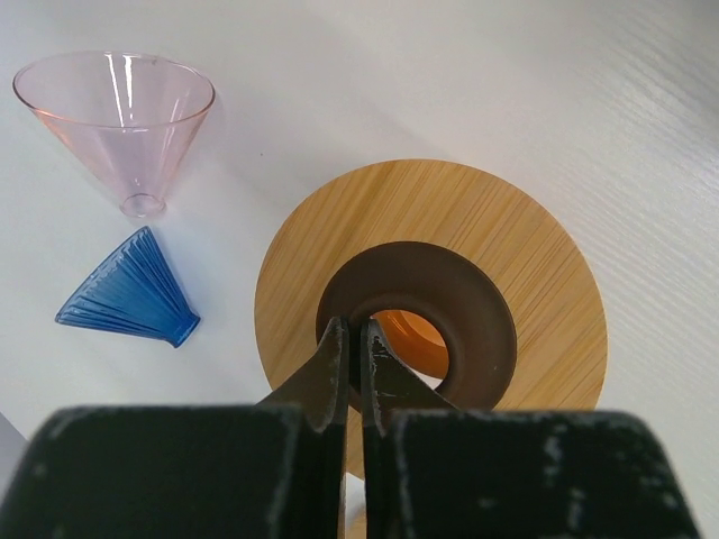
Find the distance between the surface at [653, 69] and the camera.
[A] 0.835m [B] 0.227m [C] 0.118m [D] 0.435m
B

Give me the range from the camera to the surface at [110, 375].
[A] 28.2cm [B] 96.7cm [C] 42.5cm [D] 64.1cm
C

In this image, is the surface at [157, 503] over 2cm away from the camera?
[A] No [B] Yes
B

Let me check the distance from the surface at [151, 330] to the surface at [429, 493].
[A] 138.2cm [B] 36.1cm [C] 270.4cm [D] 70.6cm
B

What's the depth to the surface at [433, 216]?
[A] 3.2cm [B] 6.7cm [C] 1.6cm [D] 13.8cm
D

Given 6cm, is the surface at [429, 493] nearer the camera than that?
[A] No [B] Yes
B

